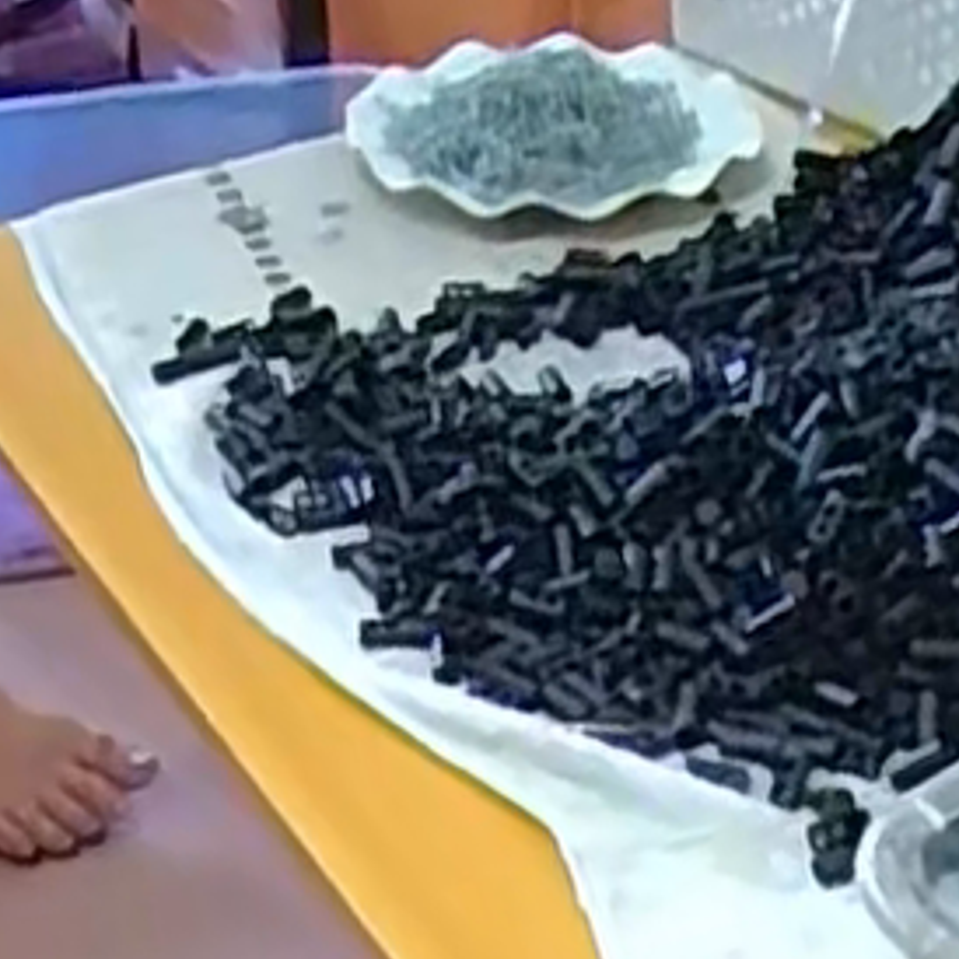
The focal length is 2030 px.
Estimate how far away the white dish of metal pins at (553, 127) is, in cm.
90.2
